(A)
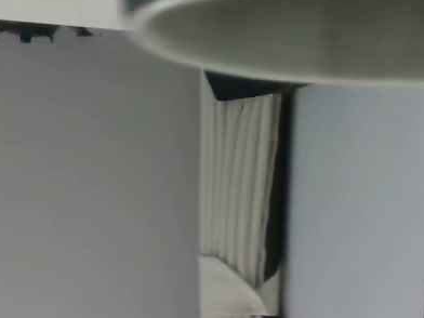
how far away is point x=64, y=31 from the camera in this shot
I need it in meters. 1.3
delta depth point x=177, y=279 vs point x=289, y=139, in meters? 0.2
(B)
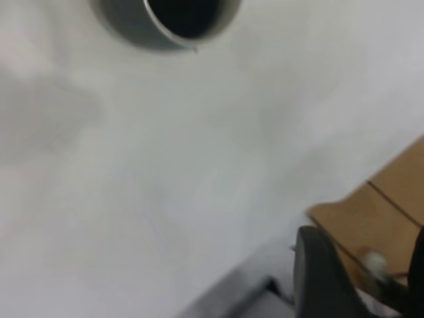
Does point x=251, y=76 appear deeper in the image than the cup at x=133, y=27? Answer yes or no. Yes
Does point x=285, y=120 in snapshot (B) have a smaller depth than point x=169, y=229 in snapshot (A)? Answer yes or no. Yes
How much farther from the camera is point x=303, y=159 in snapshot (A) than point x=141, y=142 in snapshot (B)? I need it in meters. 0.7
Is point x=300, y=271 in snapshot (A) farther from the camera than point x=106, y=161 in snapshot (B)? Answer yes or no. Yes
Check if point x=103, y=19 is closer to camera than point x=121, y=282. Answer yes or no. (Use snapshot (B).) Yes
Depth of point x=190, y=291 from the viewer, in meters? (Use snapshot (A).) 1.4
